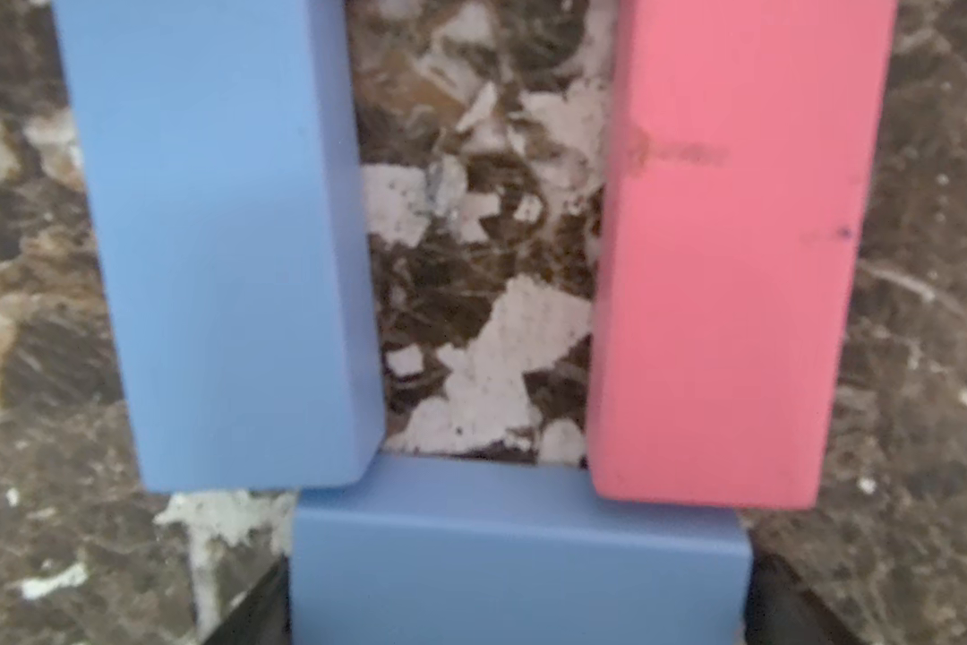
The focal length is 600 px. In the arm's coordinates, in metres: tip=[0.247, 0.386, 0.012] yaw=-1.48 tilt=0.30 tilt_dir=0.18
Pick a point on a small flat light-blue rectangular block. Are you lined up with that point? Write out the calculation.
Small flat light-blue rectangular block: at (514, 632)
Spot straight below the gripper: (529, 592)
Error right in the image ≈ -0.001 m
Error up in the image ≈ 0.006 m, after correcting for the viewing angle (in raw pixels, the point is below the landing spot)
Image right, in the arm's axes = (cos(yaw), sin(yaw)) = (cos(-1.48), sin(-1.48)) = (0.091, -0.996)
Image up, in the arm's axes = (-sin(yaw), cos(yaw)) = (0.996, 0.091)
Move = error right × image right + error up × image up = -0.001 × (0.091, -0.996) + 0.006 × (0.996, 0.091) = (0.006, 0.002) m
New position = tip + move = (0.247, 0.386) + (0.006, 0.002) = (0.253, 0.388) m
Distance to move = √(0.006² + 0.002²) = 0.006 m
Lined up (within 0.02 m)? 0.006 < 0.02, so yes
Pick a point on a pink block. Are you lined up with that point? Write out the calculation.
Pink block: at (739, 241)
Spot straight below the gripper: (529, 592)
Error right in the image ≈ 0.025 m
Error up in the image ≈ 0.055 m
Image right, in the arm's axes = (cos(yaw), sin(yaw)) = (cos(-1.48), sin(-1.48)) = (0.091, -0.996)
Image up, in the arm's axes = (-sin(yaw), cos(yaw)) = (0.996, 0.091)
Move = error right × image right + error up × image up = 0.025 × (0.091, -0.996) + 0.055 × (0.996, 0.091) = (0.057, -0.020) m
New position = tip + move = (0.247, 0.386) + (0.057, -0.020) = (0.304, 0.366) m
Distance to move = √(0.057² + (-0.020)²) = 0.060 m
Lined up (within 0.02 m)? 0.060 ≥ 0.02, so no
